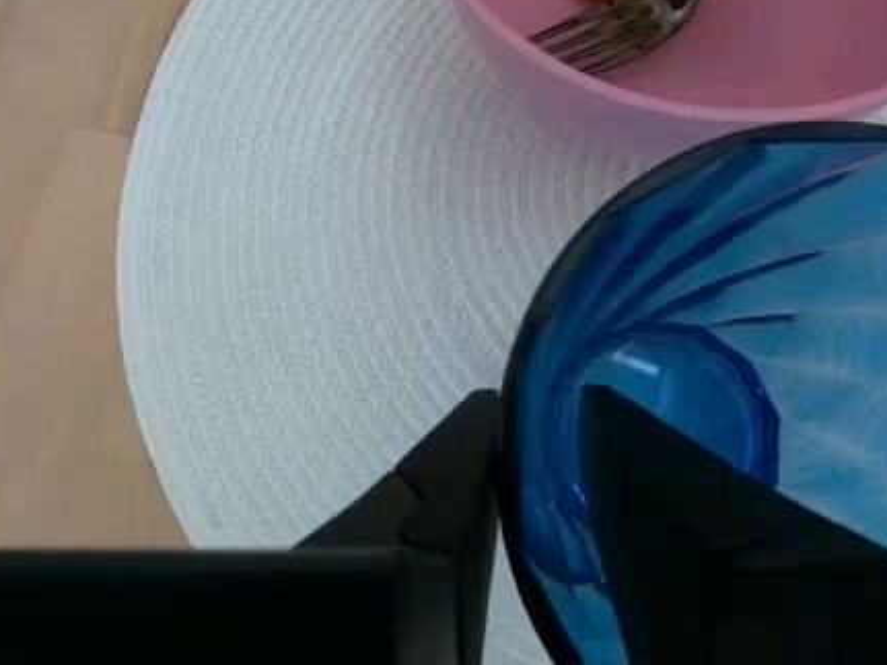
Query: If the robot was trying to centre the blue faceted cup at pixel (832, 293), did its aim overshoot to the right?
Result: no
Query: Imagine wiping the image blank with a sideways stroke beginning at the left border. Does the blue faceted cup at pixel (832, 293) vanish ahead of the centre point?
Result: no
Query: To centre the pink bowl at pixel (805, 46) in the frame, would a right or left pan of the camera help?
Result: right
